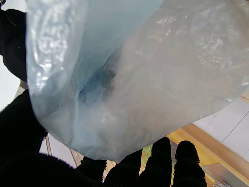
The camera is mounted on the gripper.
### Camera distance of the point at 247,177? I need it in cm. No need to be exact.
33

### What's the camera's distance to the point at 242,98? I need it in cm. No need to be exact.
35

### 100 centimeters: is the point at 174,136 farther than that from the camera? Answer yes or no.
no

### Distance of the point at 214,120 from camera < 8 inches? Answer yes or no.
no

